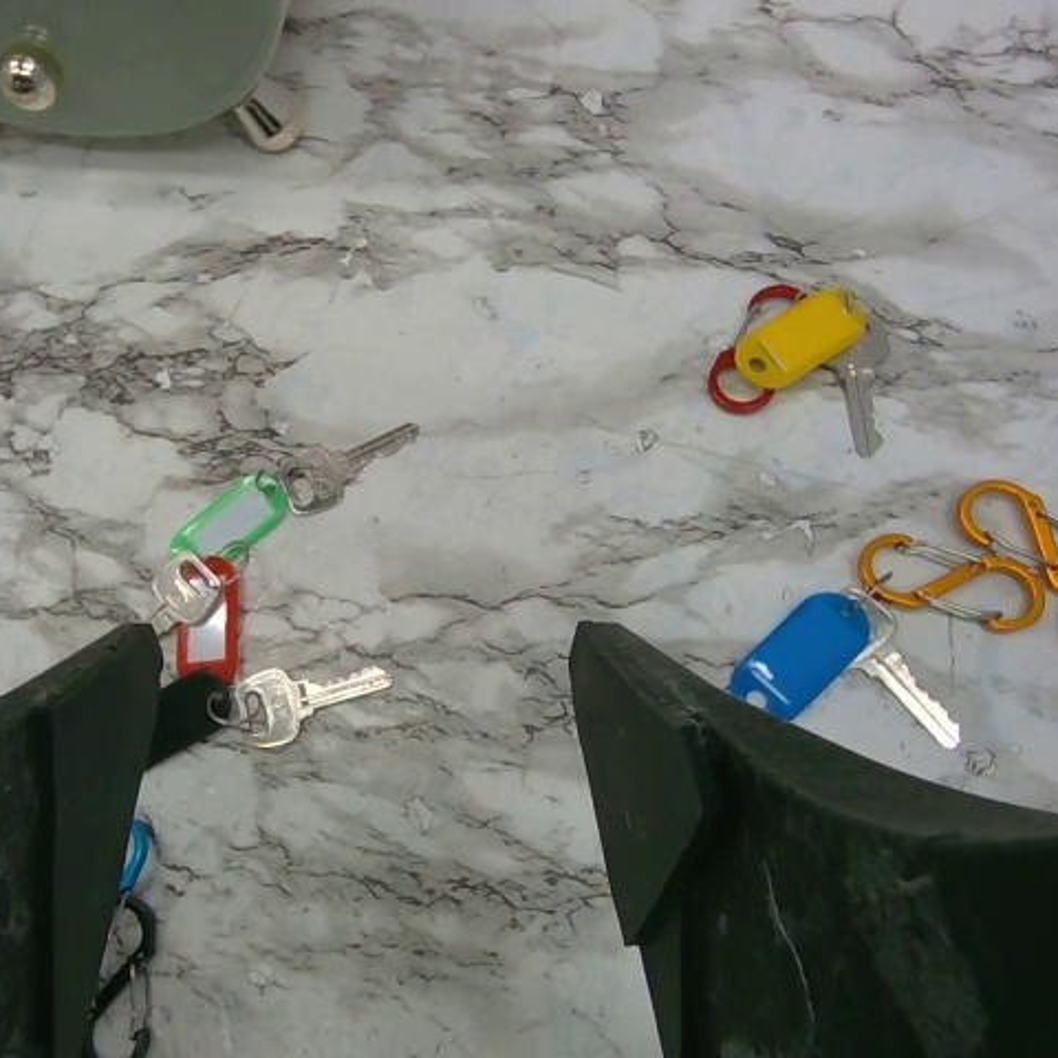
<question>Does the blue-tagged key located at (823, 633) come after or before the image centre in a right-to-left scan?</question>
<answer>before</answer>
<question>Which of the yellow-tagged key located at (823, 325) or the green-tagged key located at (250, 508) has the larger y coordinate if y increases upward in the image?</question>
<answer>the yellow-tagged key</answer>
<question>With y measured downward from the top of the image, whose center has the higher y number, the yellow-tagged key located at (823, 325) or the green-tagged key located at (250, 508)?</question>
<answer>the green-tagged key</answer>
